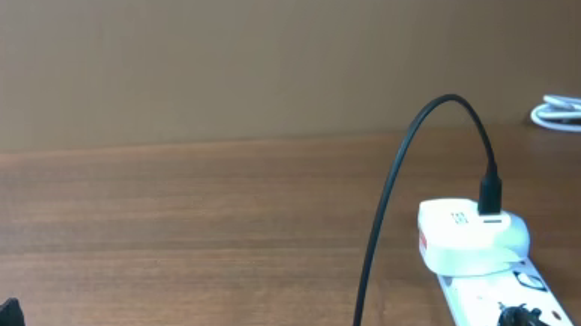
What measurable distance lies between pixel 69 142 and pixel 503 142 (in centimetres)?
54.8

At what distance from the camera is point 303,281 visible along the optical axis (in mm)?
380

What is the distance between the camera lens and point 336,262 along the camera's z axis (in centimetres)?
39.9

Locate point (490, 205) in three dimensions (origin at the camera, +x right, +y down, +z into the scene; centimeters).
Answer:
(13.7, 2.9, 34.4)

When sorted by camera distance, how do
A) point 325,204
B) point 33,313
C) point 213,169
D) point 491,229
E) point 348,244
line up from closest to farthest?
point 491,229, point 33,313, point 348,244, point 325,204, point 213,169

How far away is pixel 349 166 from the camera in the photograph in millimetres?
548

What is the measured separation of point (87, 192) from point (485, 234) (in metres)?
0.41

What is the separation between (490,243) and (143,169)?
393 mm

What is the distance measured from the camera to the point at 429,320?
1.109 feet

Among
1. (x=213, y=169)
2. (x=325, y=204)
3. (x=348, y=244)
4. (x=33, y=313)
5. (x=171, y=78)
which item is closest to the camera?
(x=33, y=313)

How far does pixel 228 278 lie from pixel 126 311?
0.08 metres

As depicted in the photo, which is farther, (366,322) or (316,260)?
(316,260)

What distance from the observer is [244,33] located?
1.886 ft

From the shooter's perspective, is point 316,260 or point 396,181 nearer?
point 316,260

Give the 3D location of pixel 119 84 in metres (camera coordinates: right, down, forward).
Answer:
(-0.217, -0.100, 0.600)

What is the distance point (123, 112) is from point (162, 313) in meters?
0.34

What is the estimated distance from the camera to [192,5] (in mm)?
558

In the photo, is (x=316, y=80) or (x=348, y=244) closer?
(x=348, y=244)

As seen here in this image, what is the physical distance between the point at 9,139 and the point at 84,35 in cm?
19.1

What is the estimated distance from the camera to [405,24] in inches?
22.64

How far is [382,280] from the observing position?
37.7 cm

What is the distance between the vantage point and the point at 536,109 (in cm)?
61.7

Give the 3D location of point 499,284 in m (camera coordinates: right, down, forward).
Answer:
(0.137, 0.080, 0.330)
